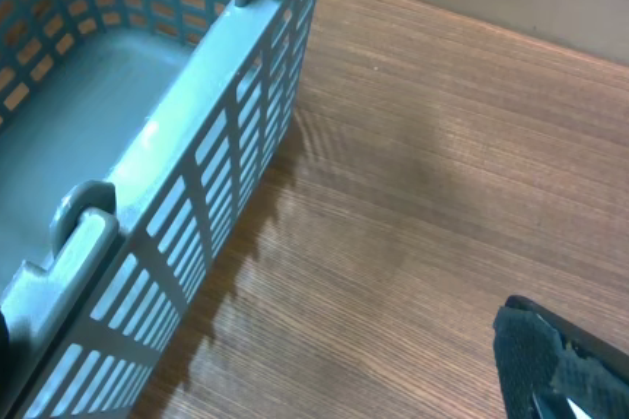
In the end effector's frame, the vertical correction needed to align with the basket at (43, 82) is 6.5cm down.
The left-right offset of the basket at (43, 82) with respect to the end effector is 20.7cm to the left.
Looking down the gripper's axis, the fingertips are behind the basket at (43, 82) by 37.5cm.
